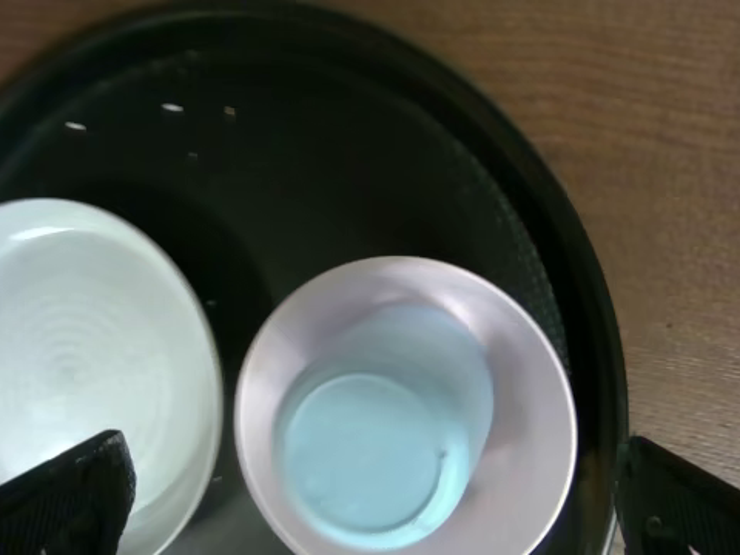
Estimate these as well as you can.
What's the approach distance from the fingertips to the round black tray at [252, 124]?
About 0.174m.
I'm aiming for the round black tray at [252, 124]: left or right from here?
From what I can see, left.
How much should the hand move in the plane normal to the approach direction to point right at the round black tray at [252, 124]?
The gripper should go 0.055m to the left and 0.038m up.
